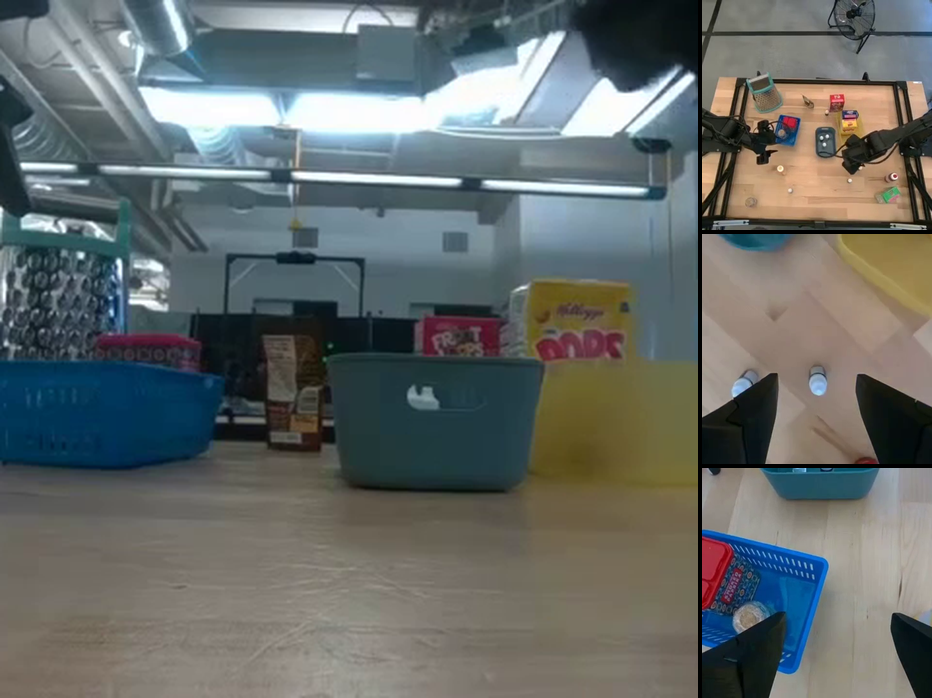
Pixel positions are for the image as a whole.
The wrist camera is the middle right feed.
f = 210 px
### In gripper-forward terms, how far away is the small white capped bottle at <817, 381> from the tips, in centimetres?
8.0

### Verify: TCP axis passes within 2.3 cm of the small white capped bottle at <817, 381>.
No.

